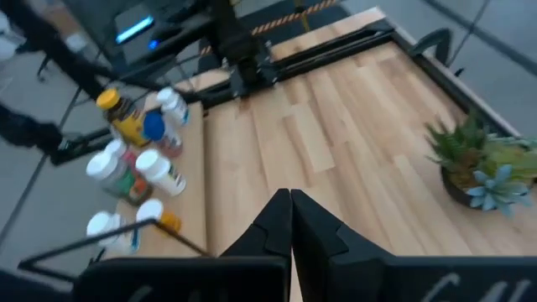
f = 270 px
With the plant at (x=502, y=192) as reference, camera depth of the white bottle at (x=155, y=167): farther.
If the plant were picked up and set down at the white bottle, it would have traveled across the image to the left.
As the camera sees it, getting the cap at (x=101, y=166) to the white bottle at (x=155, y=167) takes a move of 0.09 m to the right, 0.00 m down and 0.00 m forward.
